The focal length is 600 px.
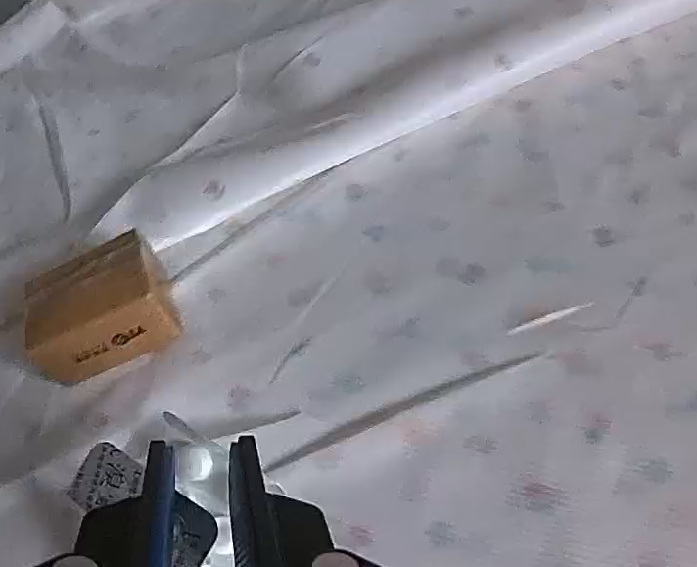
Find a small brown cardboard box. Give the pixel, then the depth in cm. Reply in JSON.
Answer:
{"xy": [103, 320], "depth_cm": 16.9}

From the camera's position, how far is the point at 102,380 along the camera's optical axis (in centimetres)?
18.4

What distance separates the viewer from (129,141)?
26.8 cm

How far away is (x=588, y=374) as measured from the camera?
0.505ft

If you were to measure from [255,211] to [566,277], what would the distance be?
0.113 metres

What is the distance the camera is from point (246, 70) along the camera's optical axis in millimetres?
274

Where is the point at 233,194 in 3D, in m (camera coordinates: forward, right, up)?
(0.215, -0.041, 0.033)

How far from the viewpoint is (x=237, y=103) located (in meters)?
0.262

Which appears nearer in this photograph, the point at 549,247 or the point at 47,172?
the point at 549,247

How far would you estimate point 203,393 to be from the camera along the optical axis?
0.174 meters

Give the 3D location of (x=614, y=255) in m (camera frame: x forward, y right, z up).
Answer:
(0.176, 0.084, 0.009)

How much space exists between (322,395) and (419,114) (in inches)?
4.61

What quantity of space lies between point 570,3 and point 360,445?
8.12 inches

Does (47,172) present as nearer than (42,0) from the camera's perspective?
Yes

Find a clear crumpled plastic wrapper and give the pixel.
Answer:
[196,467]

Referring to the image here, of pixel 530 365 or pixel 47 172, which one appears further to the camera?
pixel 47 172

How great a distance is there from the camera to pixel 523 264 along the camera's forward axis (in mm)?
181

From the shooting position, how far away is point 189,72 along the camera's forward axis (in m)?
0.293

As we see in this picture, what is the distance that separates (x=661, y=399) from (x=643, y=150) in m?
0.098
